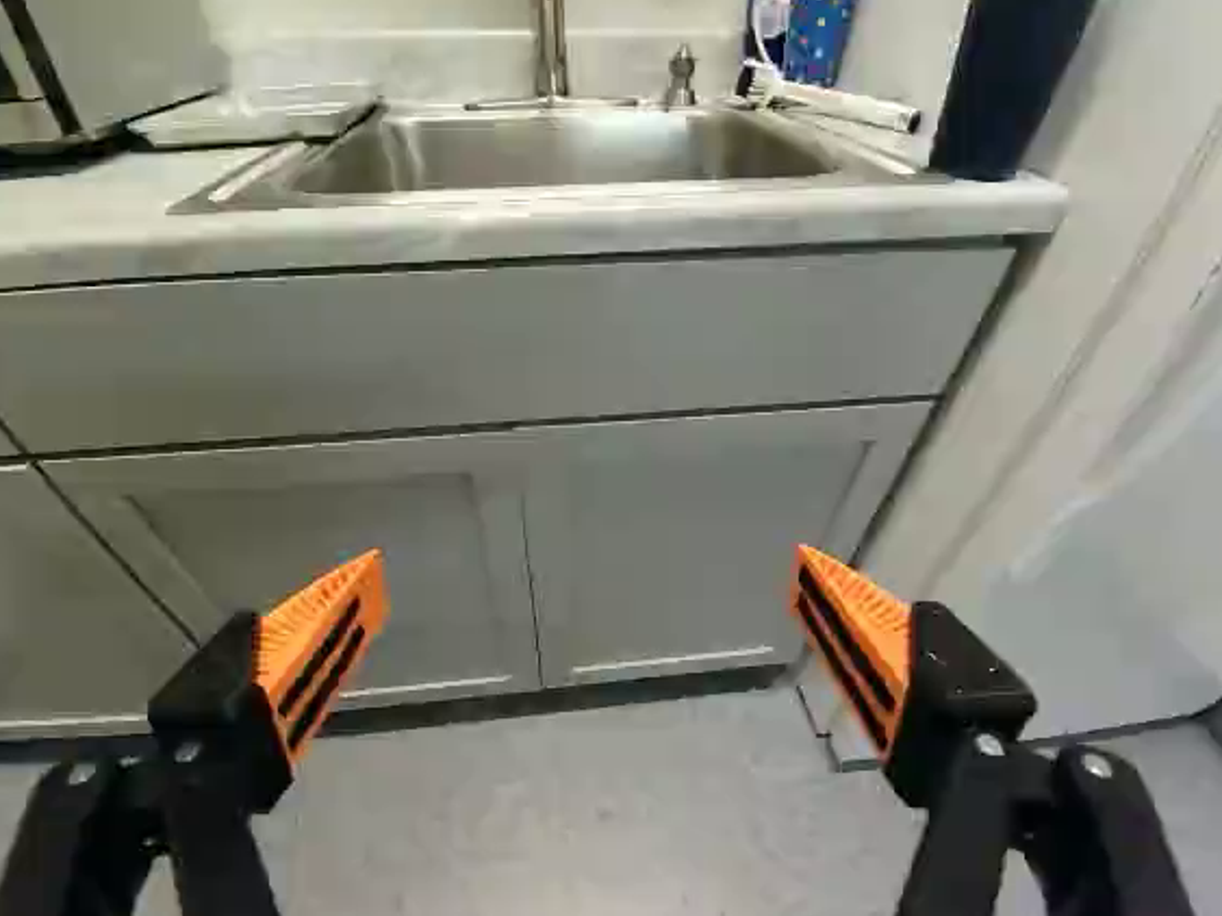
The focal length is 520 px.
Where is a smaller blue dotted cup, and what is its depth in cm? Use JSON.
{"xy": [821, 29], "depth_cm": 68.8}
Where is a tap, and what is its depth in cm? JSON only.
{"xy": [543, 11], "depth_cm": 67.1}
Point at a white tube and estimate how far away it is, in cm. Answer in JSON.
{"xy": [845, 107], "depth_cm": 66.0}
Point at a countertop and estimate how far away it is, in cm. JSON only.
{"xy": [1001, 213], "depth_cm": 42.7}
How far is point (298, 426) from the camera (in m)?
0.483
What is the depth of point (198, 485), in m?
0.515
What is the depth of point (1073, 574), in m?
0.496
